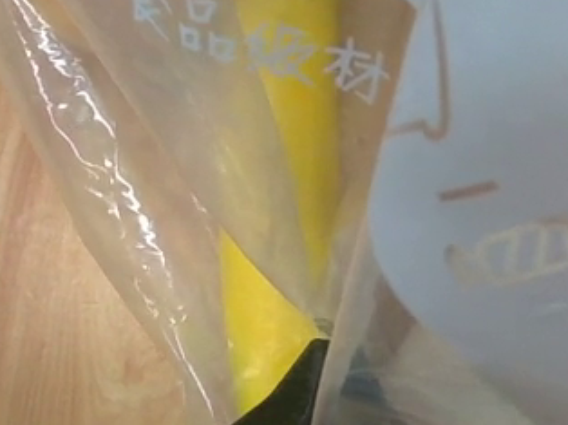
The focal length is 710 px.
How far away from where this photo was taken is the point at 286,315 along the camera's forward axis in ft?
0.512

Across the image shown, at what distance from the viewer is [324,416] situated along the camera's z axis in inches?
3.89

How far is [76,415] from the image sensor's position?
0.795 ft

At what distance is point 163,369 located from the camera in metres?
0.240
